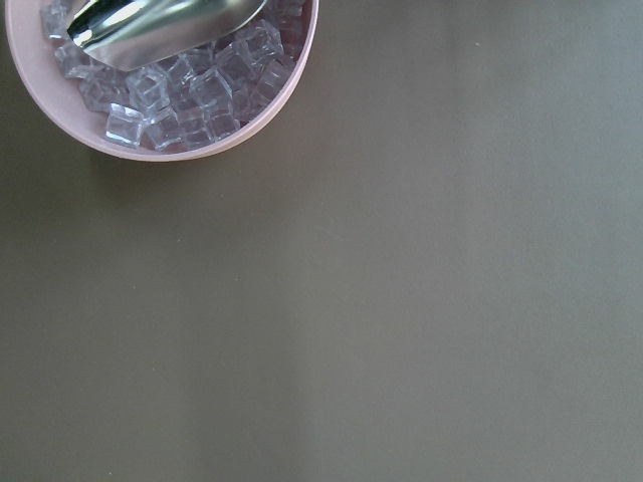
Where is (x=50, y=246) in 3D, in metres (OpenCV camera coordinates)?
(-0.232, 0.006, 0.396)

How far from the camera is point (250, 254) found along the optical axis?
38.8cm

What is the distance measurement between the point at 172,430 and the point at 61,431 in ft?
0.31

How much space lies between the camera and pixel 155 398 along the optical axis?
39.0cm

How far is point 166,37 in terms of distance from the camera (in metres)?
0.31

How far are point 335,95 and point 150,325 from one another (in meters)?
0.25

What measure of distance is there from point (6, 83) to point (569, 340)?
520mm

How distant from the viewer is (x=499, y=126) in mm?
379

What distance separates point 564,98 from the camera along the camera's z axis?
1.237 feet

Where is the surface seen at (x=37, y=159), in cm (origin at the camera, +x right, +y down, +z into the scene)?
(-24.4, -6.9, 39.7)

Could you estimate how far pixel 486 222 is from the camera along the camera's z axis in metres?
0.38

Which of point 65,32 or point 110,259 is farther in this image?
point 110,259

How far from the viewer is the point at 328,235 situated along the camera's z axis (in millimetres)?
385

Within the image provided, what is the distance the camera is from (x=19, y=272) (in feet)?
1.30

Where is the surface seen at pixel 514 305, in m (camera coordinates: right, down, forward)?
(0.156, 0.054, 0.377)

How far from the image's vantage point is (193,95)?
332 mm

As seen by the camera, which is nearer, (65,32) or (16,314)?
(65,32)

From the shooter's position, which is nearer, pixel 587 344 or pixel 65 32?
pixel 65 32

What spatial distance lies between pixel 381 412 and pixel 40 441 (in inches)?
11.43

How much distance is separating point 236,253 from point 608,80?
33.5 cm

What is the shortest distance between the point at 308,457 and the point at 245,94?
0.955 feet
